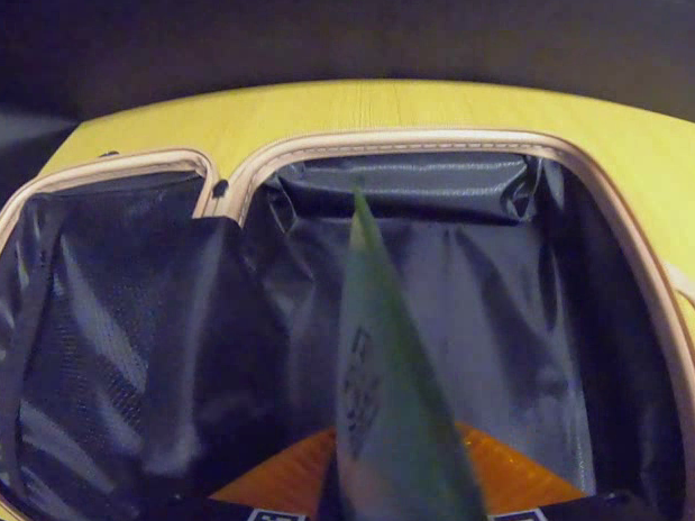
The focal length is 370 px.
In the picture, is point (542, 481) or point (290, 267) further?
point (290, 267)

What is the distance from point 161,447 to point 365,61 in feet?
1.39

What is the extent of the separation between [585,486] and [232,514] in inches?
7.61

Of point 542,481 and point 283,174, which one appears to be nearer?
point 542,481

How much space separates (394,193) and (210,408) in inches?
6.99

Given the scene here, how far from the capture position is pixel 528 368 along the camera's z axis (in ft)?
0.59

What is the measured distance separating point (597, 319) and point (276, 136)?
334 millimetres

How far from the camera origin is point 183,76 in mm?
355

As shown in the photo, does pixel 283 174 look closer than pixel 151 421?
No

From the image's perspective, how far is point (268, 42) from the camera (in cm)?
31.2

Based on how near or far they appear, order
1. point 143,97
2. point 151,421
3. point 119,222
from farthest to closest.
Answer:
point 143,97 > point 119,222 > point 151,421

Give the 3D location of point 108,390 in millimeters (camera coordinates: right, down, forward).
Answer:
(-132, 77, 150)

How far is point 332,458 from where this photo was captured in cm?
10.7

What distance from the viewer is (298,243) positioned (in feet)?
0.78

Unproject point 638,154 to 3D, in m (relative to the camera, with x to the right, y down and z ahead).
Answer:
(0.334, -0.145, 0.301)

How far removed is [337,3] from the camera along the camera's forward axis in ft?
0.85

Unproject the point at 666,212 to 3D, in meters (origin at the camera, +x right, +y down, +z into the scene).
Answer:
(0.318, -0.057, 0.254)

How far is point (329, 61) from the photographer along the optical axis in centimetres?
35.0

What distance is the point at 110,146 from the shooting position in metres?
0.37

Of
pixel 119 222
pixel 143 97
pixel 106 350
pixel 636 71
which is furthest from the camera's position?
pixel 143 97

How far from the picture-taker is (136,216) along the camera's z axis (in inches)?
8.44

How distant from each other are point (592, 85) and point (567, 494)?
0.50 metres

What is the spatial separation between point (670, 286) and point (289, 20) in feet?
1.30
